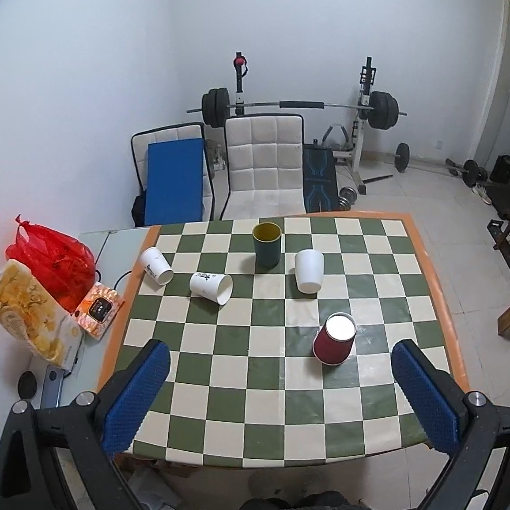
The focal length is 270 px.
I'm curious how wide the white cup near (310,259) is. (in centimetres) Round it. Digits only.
7

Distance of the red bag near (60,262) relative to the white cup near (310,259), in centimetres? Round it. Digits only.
67

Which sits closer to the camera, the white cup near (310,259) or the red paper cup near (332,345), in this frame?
red paper cup

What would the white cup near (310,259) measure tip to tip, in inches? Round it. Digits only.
4

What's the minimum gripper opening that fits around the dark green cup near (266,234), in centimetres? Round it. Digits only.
7

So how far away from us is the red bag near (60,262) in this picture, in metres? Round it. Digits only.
0.56

